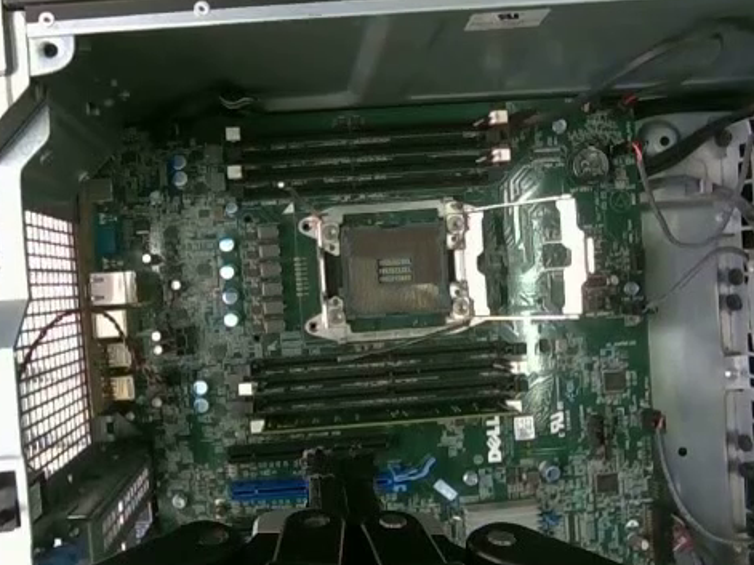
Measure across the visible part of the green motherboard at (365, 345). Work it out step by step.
Physical size ~ 30.1 cm
Edges: (103, 359), (645, 332)
Apparent size = sqrt((645 - 103)**2 + (359 - 332)**2) = 543 px
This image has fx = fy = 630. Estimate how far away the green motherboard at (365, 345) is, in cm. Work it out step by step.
Distance from the camera = focal length * physical size / apparent size = 630 * 30.1 / 543 = 34.9 cm
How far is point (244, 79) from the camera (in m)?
0.303
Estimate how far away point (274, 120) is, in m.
0.347
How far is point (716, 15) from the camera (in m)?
0.249
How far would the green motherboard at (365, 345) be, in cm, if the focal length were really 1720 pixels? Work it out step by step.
Distance from the camera = focal length * physical size / apparent size = 1720 * 30.1 / 543 = 95.3 cm
